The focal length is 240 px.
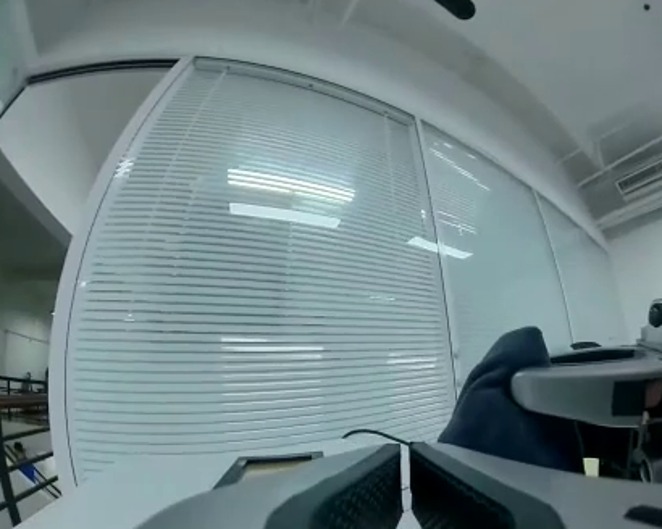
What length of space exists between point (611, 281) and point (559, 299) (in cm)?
140.8

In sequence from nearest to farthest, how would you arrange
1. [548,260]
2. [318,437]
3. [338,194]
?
1. [318,437]
2. [338,194]
3. [548,260]

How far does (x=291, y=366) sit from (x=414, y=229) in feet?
2.02

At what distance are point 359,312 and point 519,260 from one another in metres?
0.91

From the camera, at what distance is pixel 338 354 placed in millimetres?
619

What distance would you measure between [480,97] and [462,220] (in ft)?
4.33

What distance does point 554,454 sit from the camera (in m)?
0.07

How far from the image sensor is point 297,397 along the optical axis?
54.9 cm

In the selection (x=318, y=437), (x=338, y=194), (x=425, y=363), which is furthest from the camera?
(x=338, y=194)

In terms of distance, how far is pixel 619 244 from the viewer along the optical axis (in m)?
1.43

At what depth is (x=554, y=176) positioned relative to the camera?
152.4 centimetres

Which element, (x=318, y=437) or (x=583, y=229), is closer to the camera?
(x=318, y=437)

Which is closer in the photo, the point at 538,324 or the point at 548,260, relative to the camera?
the point at 538,324

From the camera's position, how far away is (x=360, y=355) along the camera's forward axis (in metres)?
0.63

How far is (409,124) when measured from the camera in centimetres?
109.3

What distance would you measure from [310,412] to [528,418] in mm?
557

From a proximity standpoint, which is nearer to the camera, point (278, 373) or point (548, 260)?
point (278, 373)

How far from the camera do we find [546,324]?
89.5 centimetres

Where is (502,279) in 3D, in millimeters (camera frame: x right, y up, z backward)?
(748, -41, -903)

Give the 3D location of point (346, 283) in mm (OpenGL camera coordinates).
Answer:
(43, -53, -707)

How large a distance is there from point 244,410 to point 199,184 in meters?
0.62

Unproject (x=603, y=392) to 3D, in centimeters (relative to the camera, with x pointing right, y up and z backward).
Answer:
(11.7, -5.2, -5.4)

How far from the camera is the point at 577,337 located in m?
0.96
